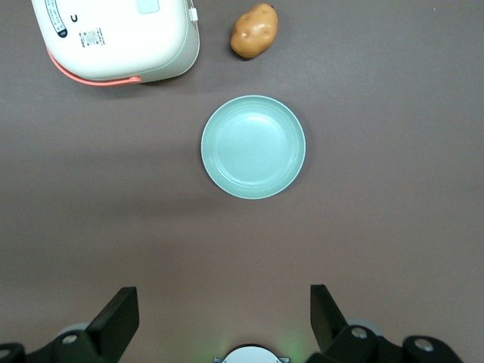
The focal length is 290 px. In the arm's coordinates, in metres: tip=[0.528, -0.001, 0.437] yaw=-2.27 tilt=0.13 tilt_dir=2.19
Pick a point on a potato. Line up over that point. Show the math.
Potato: at (254, 32)
Spot straight below the gripper: (248, 153)
Gap right in the picture ≈ 0.016 m
Gap up in the picture ≈ 0.209 m
Picture right, in the arm's axes = (cos(yaw), sin(yaw)) = (cos(-2.27), sin(-2.27)) = (-0.644, -0.765)
Picture up, in the arm's axes = (-sin(yaw), cos(yaw)) = (0.765, -0.644)
Move = gap right * picture right + gap up * picture up = 0.016 * (-0.644, -0.765) + 0.209 * (0.765, -0.644) = (0.150, -0.147) m
Target = tip + move = (0.528, -0.001) + (0.150, -0.147) = (0.678, -0.148) m
Distance to move = sqrt(0.150^2 + (-0.147)^2) = 0.210 m
Lined up before moving (within 0.02 m)? 0.210 >= 0.02, so no
